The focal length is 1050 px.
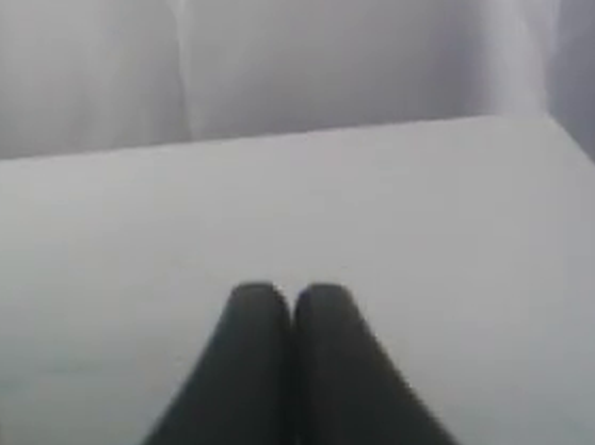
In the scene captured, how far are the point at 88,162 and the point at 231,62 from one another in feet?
0.459

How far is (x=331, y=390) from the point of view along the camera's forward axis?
3.71 inches

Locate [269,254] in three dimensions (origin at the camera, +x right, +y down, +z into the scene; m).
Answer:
(-0.017, 0.019, 0.632)

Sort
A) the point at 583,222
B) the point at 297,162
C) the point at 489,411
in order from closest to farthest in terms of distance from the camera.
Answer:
the point at 489,411 → the point at 583,222 → the point at 297,162

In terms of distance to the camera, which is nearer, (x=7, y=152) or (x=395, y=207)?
(x=395, y=207)

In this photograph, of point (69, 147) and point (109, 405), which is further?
point (69, 147)

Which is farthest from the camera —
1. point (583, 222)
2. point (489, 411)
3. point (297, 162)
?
point (297, 162)

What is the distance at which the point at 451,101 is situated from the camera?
85.7 centimetres

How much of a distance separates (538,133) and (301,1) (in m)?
0.204

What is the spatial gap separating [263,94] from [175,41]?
83 millimetres

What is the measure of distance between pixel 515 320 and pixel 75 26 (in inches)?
16.34

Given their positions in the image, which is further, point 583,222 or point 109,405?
point 583,222

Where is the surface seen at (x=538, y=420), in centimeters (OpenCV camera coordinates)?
(10.7, 8.7, 48.7)

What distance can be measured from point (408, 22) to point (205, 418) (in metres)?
0.755

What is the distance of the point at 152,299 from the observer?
59.6 centimetres

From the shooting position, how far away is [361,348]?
0.102m

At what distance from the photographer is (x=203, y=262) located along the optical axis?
62.9 centimetres

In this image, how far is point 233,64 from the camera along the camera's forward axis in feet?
2.688

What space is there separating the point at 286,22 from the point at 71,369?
1.204ft

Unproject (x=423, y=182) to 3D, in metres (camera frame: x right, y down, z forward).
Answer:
(0.084, -0.027, 0.707)

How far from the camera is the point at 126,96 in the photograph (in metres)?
0.821

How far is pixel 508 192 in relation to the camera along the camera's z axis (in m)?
0.686

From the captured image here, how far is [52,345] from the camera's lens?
0.560m
